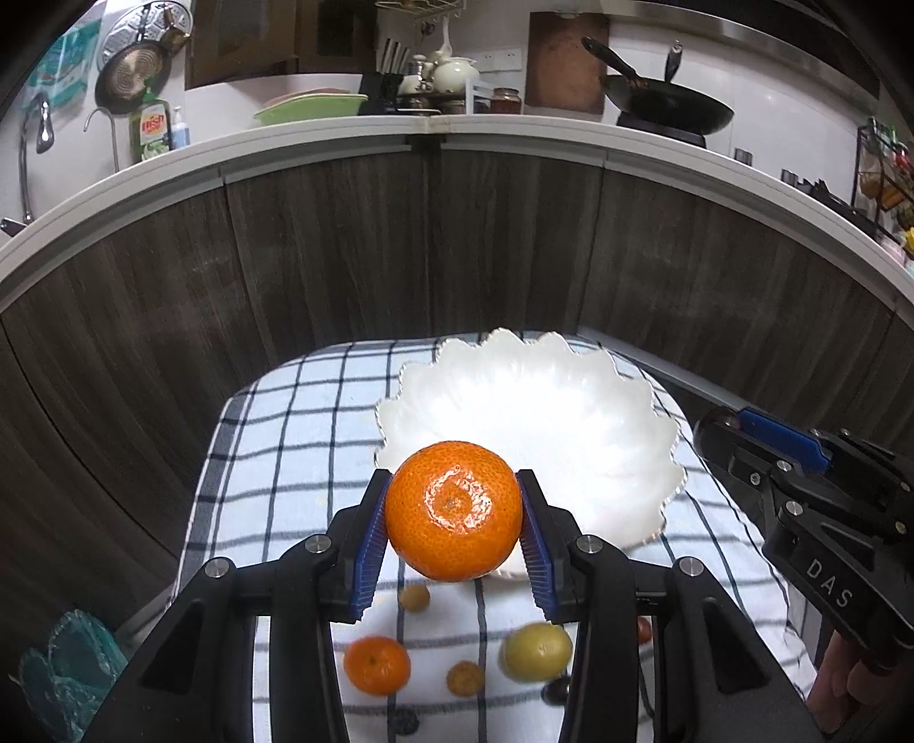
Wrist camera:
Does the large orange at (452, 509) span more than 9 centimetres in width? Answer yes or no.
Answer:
no
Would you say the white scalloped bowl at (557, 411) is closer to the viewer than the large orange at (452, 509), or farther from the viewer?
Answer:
farther
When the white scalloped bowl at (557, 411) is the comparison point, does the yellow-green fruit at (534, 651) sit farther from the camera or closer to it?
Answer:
closer
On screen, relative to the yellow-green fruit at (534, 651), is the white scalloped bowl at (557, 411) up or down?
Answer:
up
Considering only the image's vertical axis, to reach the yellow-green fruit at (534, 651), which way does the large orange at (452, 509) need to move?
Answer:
down
